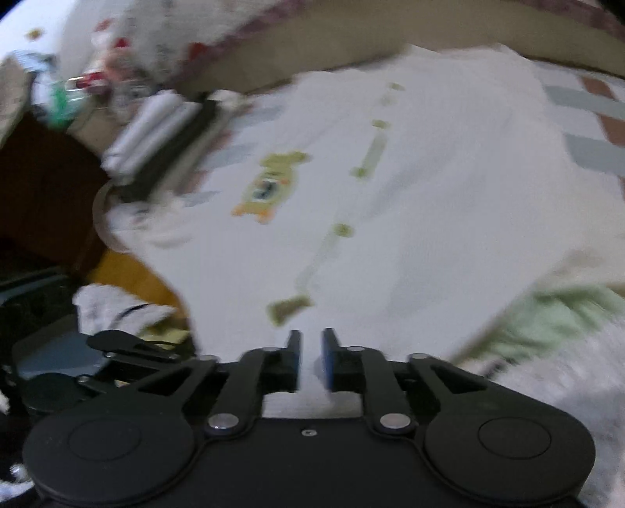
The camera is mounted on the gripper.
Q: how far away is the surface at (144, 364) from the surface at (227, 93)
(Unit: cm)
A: 76.5 centimeters
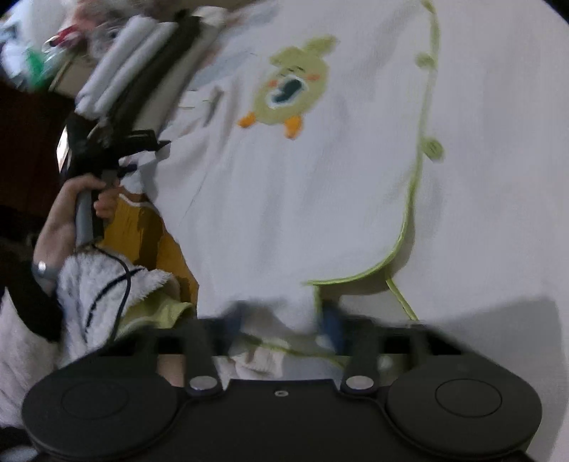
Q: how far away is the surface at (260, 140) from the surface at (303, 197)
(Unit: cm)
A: 9.1 centimeters
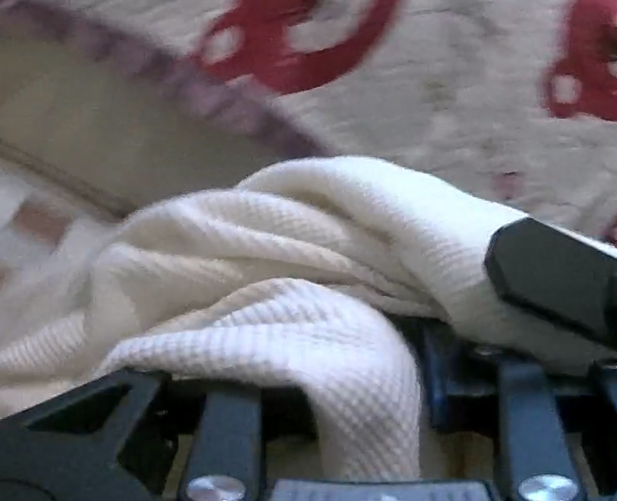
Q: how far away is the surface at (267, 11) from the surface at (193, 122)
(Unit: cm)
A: 15.9 centimeters
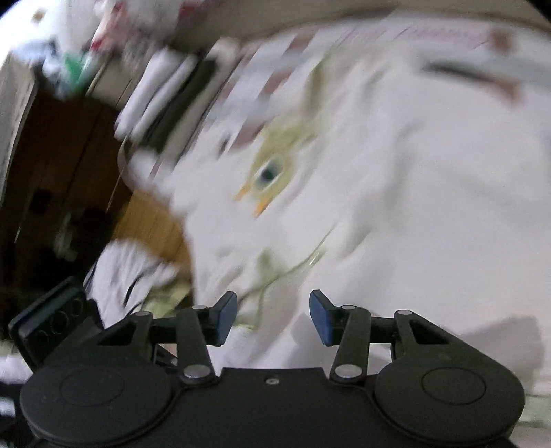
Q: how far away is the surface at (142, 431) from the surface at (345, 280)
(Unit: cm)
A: 25.4 centimeters
